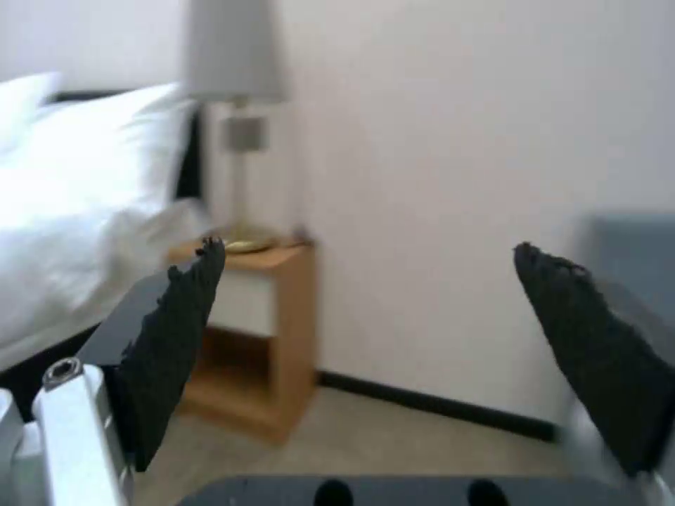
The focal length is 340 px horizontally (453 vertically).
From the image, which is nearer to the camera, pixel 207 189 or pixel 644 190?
pixel 644 190

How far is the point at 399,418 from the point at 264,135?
35.34 inches

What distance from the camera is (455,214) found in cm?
108.1

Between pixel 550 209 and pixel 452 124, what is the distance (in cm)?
34.1

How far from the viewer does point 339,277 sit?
48.59 inches

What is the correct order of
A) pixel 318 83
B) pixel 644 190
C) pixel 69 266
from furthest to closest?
pixel 318 83 > pixel 644 190 > pixel 69 266

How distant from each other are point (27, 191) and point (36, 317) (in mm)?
208

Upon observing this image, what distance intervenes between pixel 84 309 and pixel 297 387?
0.593m

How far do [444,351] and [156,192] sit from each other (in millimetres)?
1033

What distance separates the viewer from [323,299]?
126.6cm

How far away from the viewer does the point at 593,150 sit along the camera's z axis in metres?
0.940

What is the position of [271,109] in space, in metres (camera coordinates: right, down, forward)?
(-0.243, -0.392, 1.234)

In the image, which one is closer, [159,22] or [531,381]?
[531,381]

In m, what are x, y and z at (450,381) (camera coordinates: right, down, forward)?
(0.380, 0.327, 1.156)

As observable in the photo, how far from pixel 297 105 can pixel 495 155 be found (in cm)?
66.4

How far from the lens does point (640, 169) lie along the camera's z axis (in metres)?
0.912

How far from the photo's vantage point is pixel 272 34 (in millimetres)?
942

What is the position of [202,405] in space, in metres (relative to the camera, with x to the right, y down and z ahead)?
(-0.439, 0.368, 1.099)

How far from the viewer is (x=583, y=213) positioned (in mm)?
968

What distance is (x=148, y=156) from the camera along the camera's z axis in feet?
3.693

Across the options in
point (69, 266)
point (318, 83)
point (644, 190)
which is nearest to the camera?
point (69, 266)

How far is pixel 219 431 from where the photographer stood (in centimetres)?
108.6

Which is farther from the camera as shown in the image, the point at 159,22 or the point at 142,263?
the point at 159,22
